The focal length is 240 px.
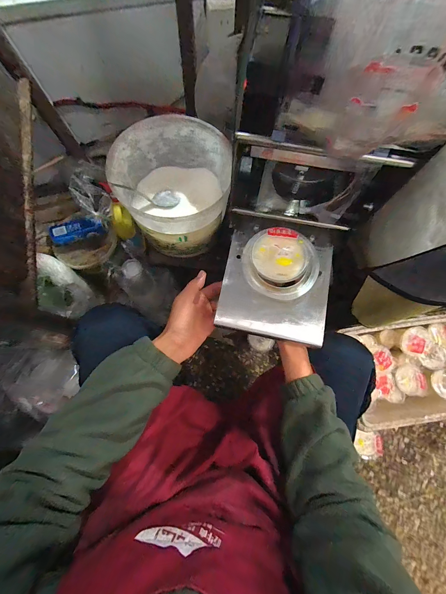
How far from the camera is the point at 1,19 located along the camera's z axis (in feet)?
1.52

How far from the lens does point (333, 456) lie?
0.36m

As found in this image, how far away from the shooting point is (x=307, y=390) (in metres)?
0.38

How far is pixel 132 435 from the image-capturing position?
0.35m

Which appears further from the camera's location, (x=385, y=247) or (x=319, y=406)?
(x=385, y=247)

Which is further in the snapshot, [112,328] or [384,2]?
[112,328]

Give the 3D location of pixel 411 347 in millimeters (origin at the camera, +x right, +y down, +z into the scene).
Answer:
(590, 158, 756)

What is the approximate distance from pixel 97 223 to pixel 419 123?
81.4 cm

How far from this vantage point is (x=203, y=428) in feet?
1.64

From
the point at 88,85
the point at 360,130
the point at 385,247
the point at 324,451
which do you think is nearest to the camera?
the point at 360,130

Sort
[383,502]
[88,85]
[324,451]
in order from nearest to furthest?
[324,451]
[88,85]
[383,502]

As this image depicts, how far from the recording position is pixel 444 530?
79.4cm

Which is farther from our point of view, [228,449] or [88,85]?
[88,85]

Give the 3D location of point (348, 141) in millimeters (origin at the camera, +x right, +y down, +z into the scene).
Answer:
(100, -124, 193)

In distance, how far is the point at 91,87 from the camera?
0.65 metres

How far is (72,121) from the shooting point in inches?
27.09

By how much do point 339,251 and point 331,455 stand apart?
0.49m

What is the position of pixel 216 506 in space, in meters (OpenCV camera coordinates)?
(-0.010, 0.309, 0.357)

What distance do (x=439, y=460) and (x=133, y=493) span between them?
3.415ft

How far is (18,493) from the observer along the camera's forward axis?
269 millimetres

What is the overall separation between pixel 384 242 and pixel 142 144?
55.4 cm

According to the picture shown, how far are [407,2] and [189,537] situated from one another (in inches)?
19.77

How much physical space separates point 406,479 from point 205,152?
117.7 centimetres
